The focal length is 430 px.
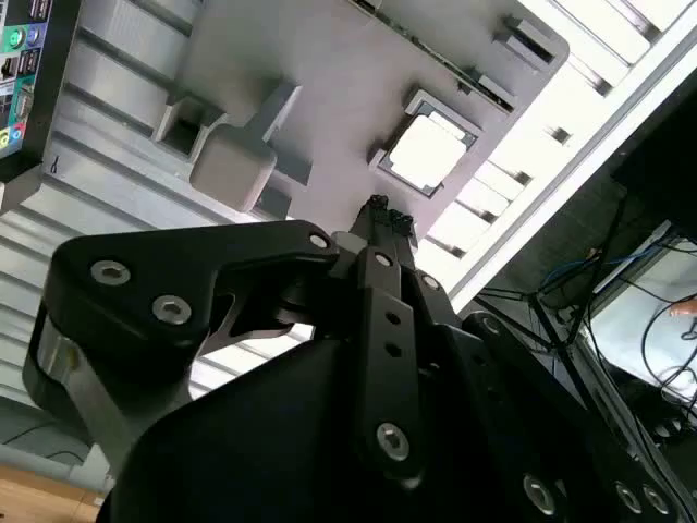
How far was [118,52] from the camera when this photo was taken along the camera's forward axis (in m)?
0.29

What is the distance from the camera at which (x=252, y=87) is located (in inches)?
11.65

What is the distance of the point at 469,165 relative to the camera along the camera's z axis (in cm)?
32.2

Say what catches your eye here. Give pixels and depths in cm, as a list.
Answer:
- cpu (427, 148): 30.1 cm

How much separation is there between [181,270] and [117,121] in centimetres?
29.1

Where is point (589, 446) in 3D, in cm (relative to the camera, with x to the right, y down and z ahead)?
(5.0, 3.8, 8.8)

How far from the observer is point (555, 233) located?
132.4cm

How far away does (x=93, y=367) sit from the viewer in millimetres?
69

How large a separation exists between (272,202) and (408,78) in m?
0.13

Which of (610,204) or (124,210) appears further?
(610,204)

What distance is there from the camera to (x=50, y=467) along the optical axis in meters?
0.84

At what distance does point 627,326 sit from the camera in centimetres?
132.5

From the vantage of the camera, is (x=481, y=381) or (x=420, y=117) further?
(x=420, y=117)

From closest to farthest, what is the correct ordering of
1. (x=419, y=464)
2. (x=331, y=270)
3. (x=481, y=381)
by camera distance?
1. (x=419, y=464)
2. (x=481, y=381)
3. (x=331, y=270)

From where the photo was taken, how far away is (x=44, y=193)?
348 mm

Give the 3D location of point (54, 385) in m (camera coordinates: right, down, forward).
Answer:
(-0.054, 0.023, 0.080)

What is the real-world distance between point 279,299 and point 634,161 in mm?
1346

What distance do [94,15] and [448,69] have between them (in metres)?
0.23
